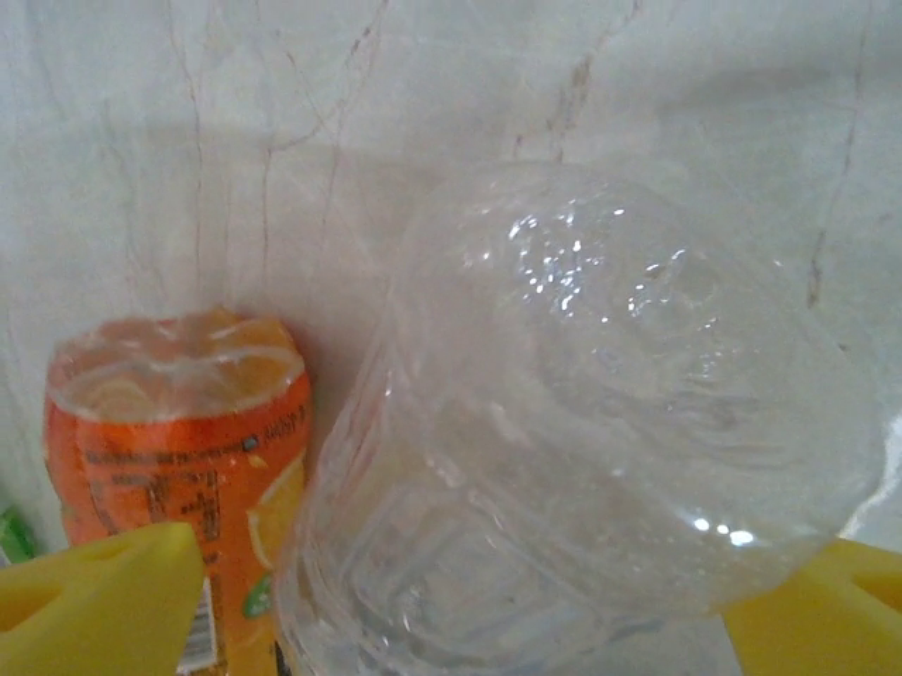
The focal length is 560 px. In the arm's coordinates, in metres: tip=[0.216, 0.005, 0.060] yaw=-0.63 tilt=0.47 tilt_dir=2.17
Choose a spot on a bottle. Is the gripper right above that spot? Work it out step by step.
Bottle: at (596, 437)
Spot straight below the gripper: (515, 461)
Error right in the picture ≈ 0.016 m
Error up in the picture ≈ 0.008 m
Picture right, in the arm's axes = (cos(yaw), sin(yaw)) = (cos(-0.63), sin(-0.63)) = (0.808, -0.589)
Picture up, in the arm's axes = (-sin(yaw), cos(yaw)) = (0.589, 0.808)
Move = error right · picture right + error up · picture up = 0.016 · (0.808, -0.589) + 0.008 · (0.589, 0.808) = (0.018, -0.003) m
New position = tip + move = (0.216, 0.005) + (0.018, -0.003) = (0.234, 0.002) m
Distance to move = √(0.018² + (-0.003)²) = 0.018 m
Lined up (within 0.02 m)? 0.018 < 0.02, so yes
